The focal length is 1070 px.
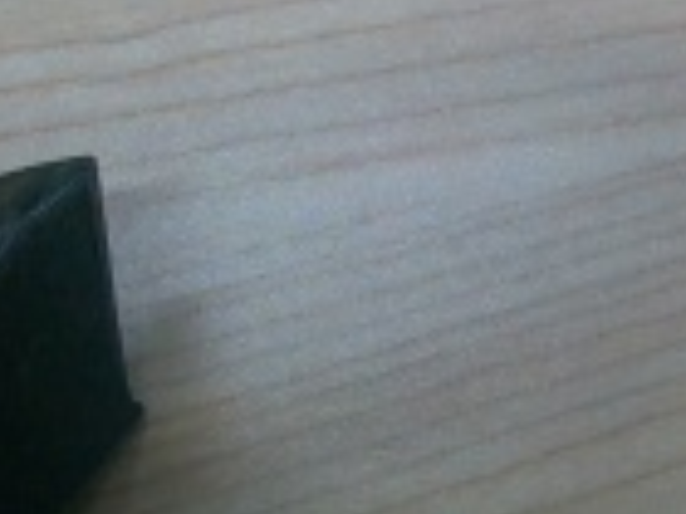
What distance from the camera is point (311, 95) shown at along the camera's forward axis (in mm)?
111

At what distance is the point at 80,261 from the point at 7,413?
0.041 ft

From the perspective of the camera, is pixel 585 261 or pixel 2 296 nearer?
pixel 2 296

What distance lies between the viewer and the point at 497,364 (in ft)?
0.322

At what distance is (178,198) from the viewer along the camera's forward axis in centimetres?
10.9

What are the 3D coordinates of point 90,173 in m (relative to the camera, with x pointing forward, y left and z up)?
(0.086, 0.019, 0.007)

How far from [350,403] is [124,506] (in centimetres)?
2.1

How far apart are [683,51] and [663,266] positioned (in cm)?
2.4

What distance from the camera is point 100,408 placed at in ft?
0.292

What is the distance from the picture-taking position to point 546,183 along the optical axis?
0.103 meters

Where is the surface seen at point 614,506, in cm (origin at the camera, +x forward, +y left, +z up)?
(9.2, -2.4, -2.2)

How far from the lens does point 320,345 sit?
4.00 inches

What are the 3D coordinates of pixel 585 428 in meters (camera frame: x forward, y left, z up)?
(0.095, -0.022, -0.015)

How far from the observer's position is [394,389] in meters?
0.099

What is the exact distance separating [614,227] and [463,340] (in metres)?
0.018

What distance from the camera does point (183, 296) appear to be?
106 mm

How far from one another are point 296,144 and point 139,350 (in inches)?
0.97

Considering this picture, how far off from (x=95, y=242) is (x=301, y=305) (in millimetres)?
24

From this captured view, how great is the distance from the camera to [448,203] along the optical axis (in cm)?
10.4
